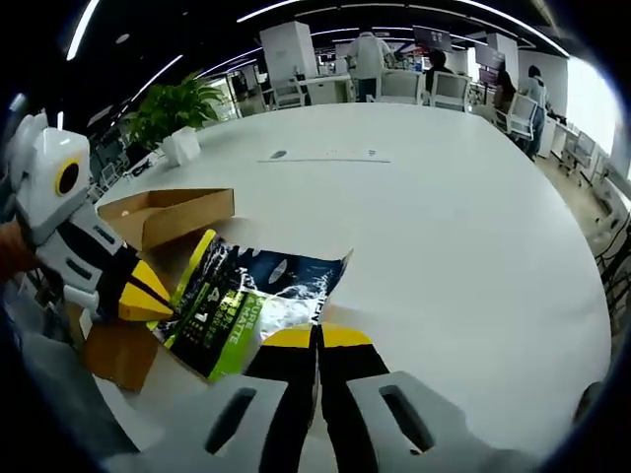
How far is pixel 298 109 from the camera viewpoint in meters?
0.818

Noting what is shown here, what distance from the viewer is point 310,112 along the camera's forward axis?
2.411ft

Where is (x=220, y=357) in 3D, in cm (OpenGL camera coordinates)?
(-7.0, -9.0, -12.0)

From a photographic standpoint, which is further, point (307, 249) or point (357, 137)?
point (357, 137)

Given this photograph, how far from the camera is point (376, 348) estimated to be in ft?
0.491

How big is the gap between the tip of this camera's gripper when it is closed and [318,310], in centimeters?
1.2

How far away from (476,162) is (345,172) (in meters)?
0.291

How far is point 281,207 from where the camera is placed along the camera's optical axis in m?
0.306

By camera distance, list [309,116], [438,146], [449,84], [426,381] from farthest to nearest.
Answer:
[449,84] → [309,116] → [438,146] → [426,381]

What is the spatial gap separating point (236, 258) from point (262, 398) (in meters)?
0.149

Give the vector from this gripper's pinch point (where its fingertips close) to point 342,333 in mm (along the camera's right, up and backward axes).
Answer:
(1, 8, 39)

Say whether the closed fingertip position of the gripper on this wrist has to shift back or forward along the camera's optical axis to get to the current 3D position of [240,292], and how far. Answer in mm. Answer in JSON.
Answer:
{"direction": "forward", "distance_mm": 28}

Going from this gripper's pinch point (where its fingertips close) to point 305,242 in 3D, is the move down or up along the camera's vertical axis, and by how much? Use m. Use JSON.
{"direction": "up", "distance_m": 0.044}

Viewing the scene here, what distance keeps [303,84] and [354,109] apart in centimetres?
252.8

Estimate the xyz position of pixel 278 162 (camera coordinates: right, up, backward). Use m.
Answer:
(-0.082, 0.154, -0.426)

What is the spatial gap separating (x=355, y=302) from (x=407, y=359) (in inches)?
2.88

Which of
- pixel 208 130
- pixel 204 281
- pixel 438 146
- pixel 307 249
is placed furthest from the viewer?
pixel 208 130

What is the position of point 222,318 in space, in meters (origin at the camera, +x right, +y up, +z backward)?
(-0.073, -0.067, -0.141)

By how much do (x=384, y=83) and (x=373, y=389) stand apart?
211.5 cm

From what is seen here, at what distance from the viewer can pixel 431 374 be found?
0.120 metres

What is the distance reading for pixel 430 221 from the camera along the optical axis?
237 millimetres

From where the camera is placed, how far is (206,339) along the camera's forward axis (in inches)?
5.11

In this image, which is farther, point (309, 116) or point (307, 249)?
point (309, 116)

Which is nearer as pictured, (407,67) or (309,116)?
(309,116)

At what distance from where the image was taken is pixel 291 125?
2.081ft

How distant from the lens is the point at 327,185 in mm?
326

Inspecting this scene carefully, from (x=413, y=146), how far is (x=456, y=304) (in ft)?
1.173
